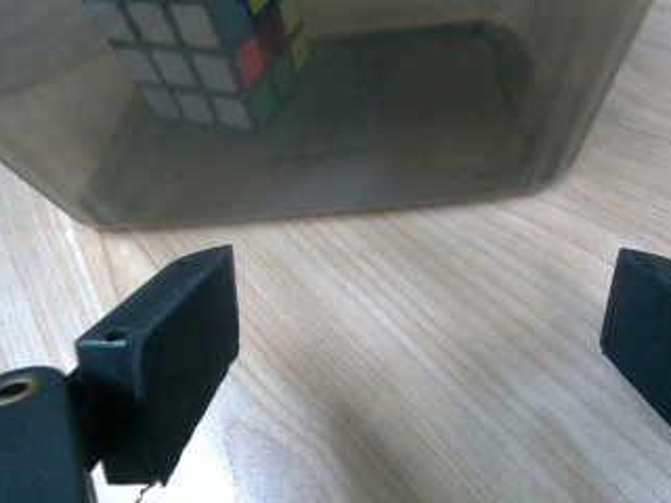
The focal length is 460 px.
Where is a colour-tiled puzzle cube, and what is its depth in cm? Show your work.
Location: (212, 55)
Edge pixels: (122, 64), (305, 64)
Size in the image = 305 - 122 = 183 px
Physical size: about 4.4 cm
Depth = focal length * physical size / size in the image = 460 * 4.4 / 183 = 11.1 cm
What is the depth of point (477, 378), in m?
0.128
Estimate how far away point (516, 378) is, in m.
0.127
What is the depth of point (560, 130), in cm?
13.5
